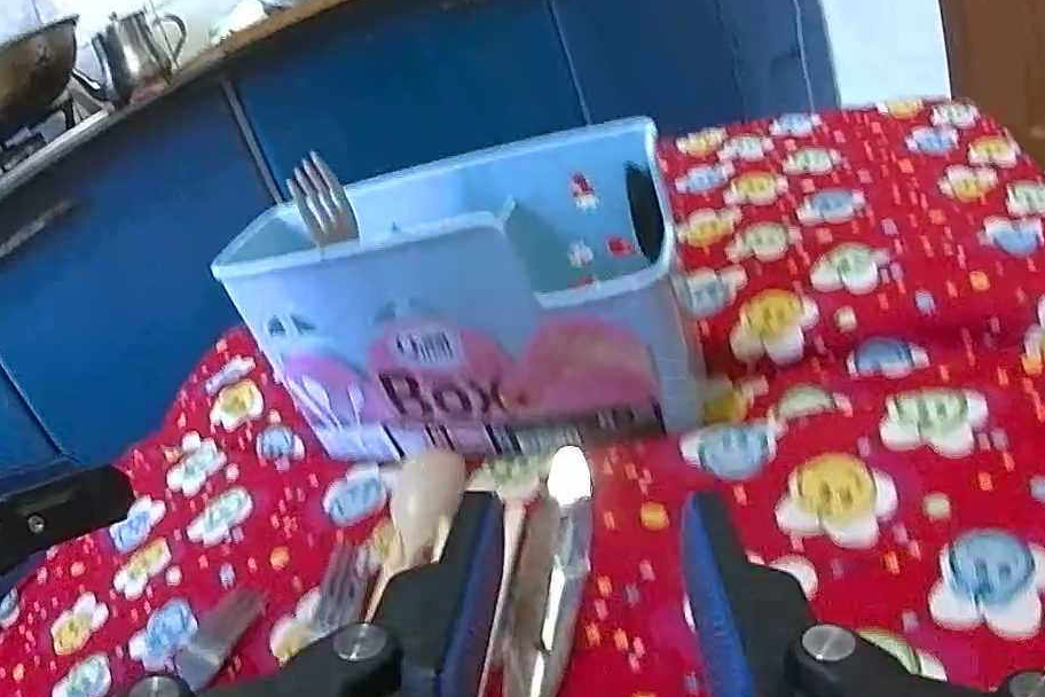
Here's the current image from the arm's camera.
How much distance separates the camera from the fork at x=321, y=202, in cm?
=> 24.5 cm
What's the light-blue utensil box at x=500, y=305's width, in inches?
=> 5.0 in
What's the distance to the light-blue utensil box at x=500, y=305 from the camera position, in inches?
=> 9.7 in
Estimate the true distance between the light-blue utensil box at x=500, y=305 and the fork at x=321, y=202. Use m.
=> 0.078 m
